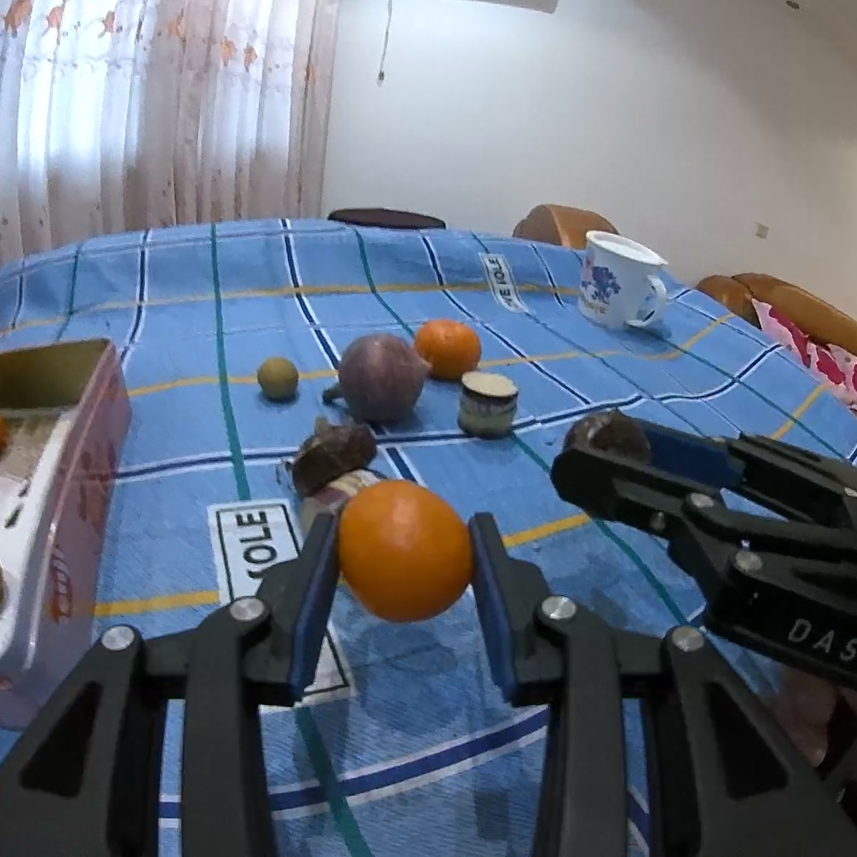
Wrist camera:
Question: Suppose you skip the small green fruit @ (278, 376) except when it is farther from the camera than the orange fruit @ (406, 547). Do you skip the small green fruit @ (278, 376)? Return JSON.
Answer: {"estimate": "no"}

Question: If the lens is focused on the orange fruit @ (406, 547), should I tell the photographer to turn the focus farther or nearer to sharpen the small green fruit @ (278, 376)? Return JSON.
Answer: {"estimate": "farther"}

